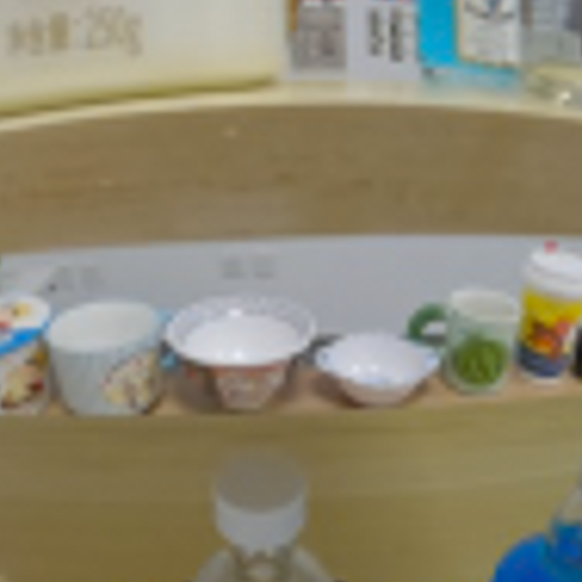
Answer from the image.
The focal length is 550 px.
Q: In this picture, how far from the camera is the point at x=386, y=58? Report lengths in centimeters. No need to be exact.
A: 173 cm.
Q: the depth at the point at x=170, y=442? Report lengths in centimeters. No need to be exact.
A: 26 cm.
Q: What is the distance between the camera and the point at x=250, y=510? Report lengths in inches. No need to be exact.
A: 4 in.
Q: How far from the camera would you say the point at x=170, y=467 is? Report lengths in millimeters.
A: 244 mm.
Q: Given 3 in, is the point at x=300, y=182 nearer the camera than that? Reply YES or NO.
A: YES.
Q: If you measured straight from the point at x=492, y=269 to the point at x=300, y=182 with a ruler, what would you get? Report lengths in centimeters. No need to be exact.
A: 215 cm.
